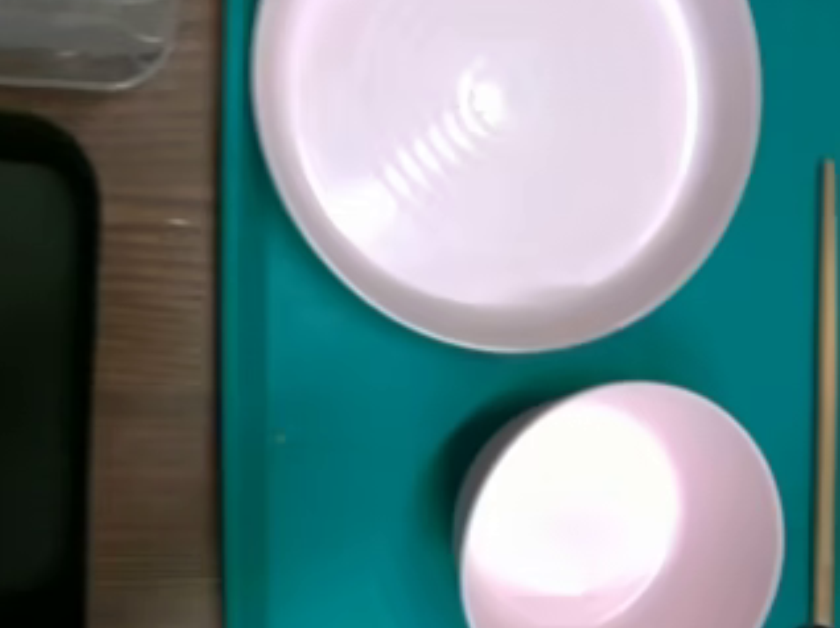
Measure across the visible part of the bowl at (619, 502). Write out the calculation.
Physical size ~ 12.0 cm
Opposite edges: (460, 554), (780, 554)
Apparent size = 780 - 460 = 320 px
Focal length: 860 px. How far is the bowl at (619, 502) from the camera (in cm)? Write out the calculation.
Depth = focal length * physical size / apparent size = 860 * 12.0 / 320 = 32.2 cm
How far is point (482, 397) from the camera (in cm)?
32.4
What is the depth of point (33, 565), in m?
0.294
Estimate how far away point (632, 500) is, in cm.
33.8
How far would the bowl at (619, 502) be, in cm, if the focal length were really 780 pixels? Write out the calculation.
Depth = focal length * physical size / apparent size = 780 * 12.0 / 320 = 29.2 cm
